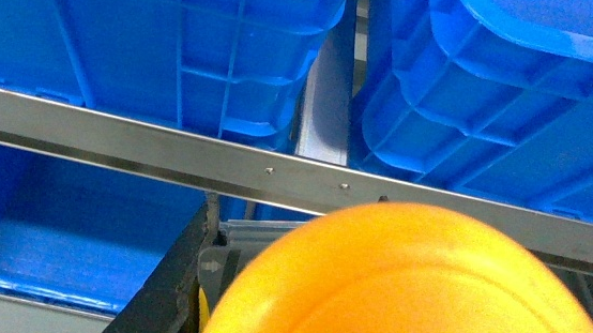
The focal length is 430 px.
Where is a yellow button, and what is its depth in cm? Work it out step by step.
Pixel: (391, 290)
Opposite edges: (231, 283), (562, 283)
Apparent size = 562 - 231 = 331 px
Physical size ≈ 4.8 cm
Depth = focal length × physical size / apparent size = 430 × 4.8 / 331 = 6.2 cm
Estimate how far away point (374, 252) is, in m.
0.061
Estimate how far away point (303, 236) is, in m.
0.066
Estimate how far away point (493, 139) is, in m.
0.241
